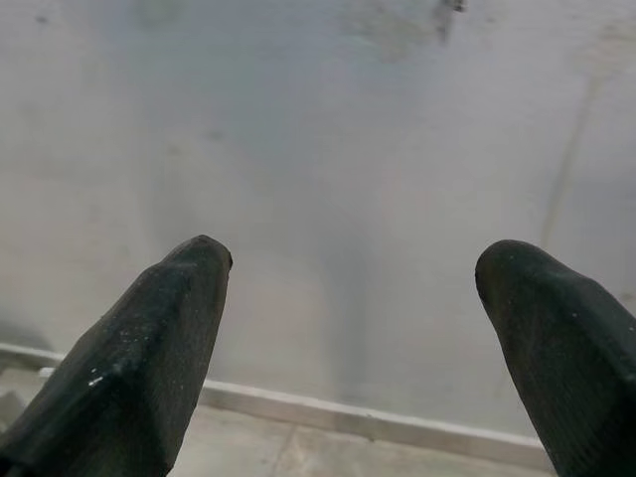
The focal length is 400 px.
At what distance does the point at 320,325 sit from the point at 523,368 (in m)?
0.680

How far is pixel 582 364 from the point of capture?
0.063 meters

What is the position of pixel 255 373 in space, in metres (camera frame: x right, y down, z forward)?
(-0.133, 0.297, 0.849)

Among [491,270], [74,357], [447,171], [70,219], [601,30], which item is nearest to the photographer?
[74,357]

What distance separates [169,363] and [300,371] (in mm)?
798

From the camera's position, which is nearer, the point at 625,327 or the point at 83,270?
the point at 625,327

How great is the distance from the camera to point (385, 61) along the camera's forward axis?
47.8 cm

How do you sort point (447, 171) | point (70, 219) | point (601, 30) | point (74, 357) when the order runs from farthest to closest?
1. point (70, 219)
2. point (447, 171)
3. point (601, 30)
4. point (74, 357)

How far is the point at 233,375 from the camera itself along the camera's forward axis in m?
0.867

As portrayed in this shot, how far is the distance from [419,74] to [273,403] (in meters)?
0.726

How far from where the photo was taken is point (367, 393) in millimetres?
816

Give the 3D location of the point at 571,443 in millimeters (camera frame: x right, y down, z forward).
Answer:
(42, 35, 66)

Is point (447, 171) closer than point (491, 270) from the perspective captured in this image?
No

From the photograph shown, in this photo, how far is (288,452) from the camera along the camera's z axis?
84.5 cm

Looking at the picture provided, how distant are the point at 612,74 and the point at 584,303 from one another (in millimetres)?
500

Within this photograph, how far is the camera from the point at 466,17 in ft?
1.439

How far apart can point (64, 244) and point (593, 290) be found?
90.4 centimetres

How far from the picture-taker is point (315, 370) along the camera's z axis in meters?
0.810

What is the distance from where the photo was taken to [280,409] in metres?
0.880

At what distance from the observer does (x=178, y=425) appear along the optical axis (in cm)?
7.0

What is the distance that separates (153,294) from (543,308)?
70 millimetres

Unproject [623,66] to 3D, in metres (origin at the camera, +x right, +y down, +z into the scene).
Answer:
(0.331, -0.182, 0.431)

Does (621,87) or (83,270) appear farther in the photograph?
(83,270)
